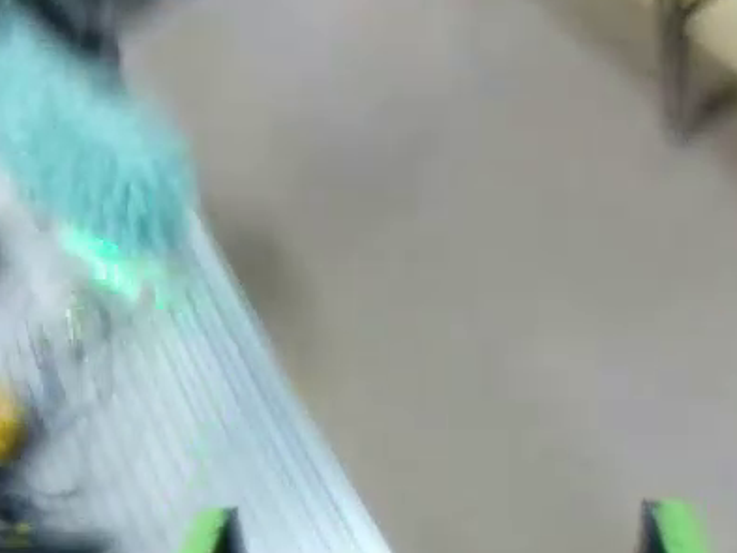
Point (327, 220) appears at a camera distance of 24 in.
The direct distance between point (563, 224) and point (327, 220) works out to 8 in.
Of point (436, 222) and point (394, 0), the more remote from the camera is point (394, 0).
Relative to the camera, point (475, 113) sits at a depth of 23 in.
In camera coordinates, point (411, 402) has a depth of 20 in.
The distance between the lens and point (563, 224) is 21 in.
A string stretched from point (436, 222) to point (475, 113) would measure 4 in.
